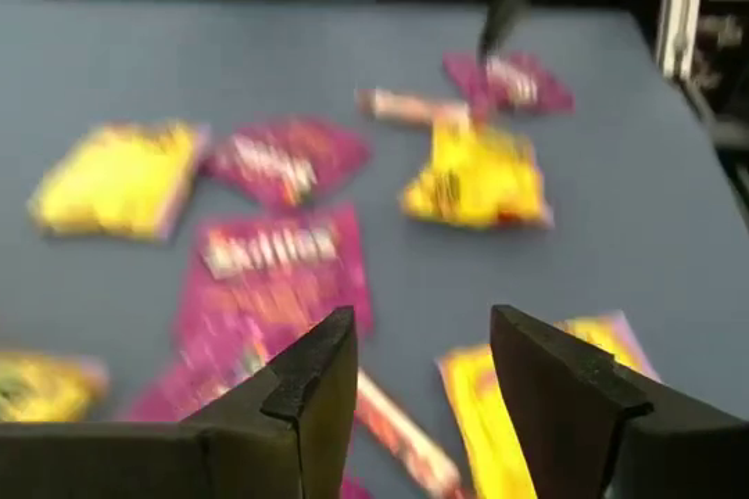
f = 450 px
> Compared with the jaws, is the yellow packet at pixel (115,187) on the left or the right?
Left.
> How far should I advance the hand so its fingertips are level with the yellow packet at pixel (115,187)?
0.138 meters more.
